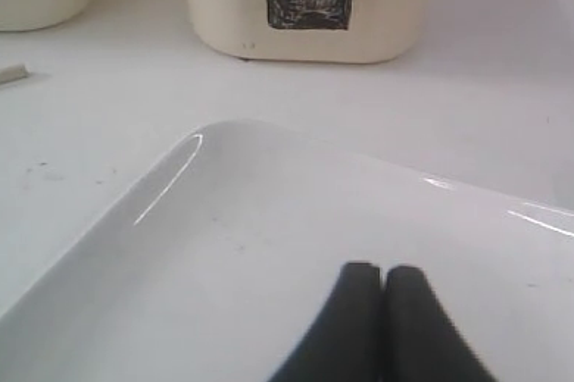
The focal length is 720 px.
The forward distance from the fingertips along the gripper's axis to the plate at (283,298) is 17.3 cm.
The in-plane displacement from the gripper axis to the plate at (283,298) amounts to 4.1 cm left and 11.5 cm down.
